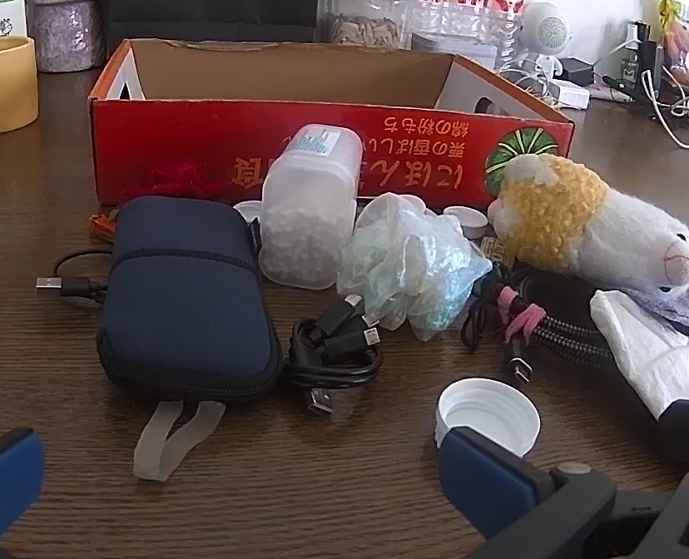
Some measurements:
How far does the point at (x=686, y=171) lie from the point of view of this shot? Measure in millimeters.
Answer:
Looking through the camera, the point at (x=686, y=171) is about 618 mm away.
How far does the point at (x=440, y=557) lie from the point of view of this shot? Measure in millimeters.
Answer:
Looking through the camera, the point at (x=440, y=557) is about 189 mm away.
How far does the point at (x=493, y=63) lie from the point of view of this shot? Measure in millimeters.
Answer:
Looking through the camera, the point at (x=493, y=63) is about 775 mm away.
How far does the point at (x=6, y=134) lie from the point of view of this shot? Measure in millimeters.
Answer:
Looking through the camera, the point at (x=6, y=134) is about 477 mm away.
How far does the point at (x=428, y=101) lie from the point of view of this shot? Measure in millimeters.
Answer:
Looking through the camera, the point at (x=428, y=101) is about 611 mm away.
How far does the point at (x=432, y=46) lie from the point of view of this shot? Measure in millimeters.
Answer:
Looking through the camera, the point at (x=432, y=46) is about 742 mm away.
